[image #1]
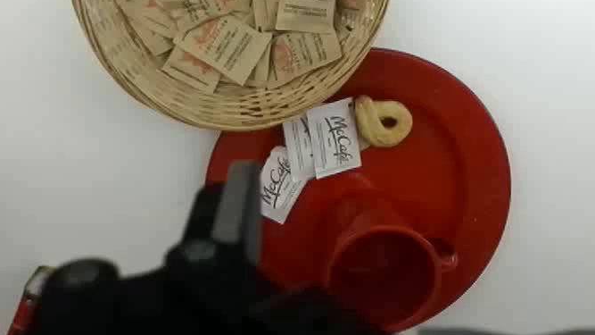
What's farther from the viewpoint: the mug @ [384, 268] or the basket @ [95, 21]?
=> Between the basket @ [95, 21] and the mug @ [384, 268], the one that lies farther from the camera is the mug.
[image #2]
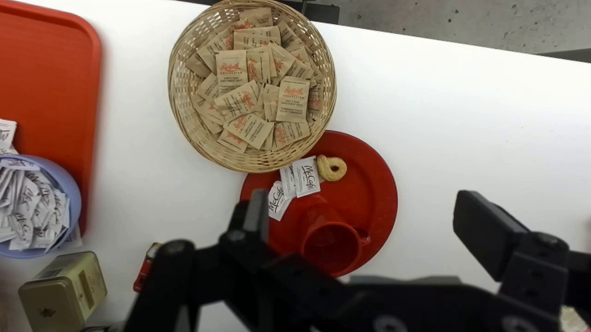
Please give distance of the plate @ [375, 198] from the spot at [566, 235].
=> In the real scene, the plate @ [375, 198] and the spot at [566, 235] are separated by 362 millimeters, point to point.
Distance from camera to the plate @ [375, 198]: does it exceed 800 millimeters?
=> No
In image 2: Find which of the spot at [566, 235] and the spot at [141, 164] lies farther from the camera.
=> For the spot at [566, 235] versus the spot at [141, 164], the deeper object is the spot at [566, 235].
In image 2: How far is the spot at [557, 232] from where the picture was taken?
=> In camera coordinates, the spot at [557, 232] has a depth of 594 millimeters.
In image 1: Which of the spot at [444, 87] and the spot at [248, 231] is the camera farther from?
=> Between the spot at [444, 87] and the spot at [248, 231], the greater distance from the camera belongs to the spot at [444, 87].
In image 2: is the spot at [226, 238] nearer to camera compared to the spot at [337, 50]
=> Yes
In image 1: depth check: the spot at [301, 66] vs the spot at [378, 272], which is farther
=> Comparing the spot at [378, 272] and the spot at [301, 66], the more distant object is the spot at [378, 272].
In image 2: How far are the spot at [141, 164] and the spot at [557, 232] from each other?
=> The spot at [557, 232] lies at a distance from the spot at [141, 164] of about 706 millimeters.
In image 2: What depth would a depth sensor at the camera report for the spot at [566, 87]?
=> Judging by eye, the spot at [566, 87] is 533 millimeters from the camera.
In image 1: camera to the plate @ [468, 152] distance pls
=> The camera is separated from the plate @ [468, 152] by 527 millimeters.
